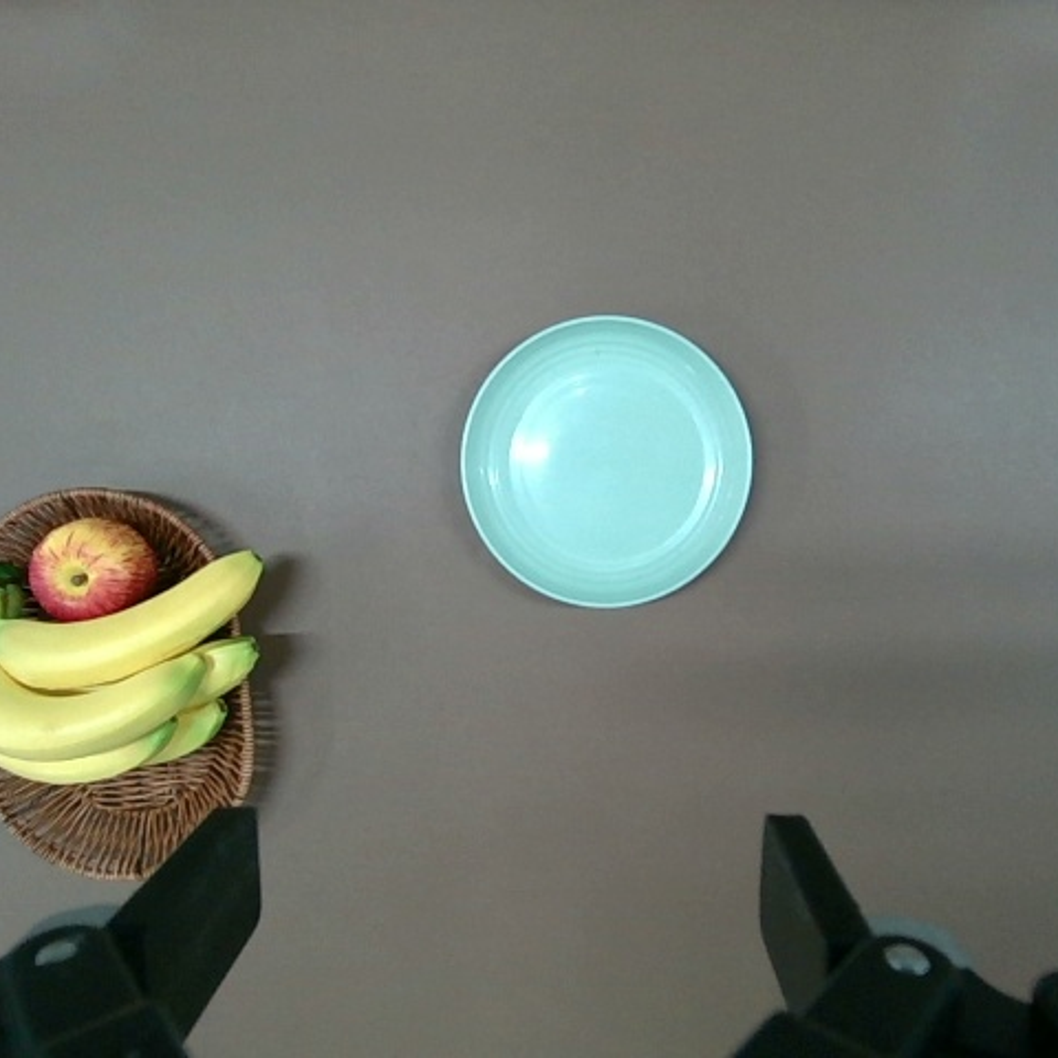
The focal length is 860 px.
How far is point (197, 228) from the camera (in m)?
0.605
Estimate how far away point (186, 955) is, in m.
0.122
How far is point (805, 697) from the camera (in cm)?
61.4
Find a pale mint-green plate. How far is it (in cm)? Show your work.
Pixel: (607, 439)
Edges: (606, 316), (606, 607)
Span in pixels = 607 - 316 = 291 px
True span ≈ 19.9 cm
Depth = focal length × true span / span in pixels = 860 × 19.9 / 291 = 58.8 cm
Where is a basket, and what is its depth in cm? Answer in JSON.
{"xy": [115, 827], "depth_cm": 62.0}
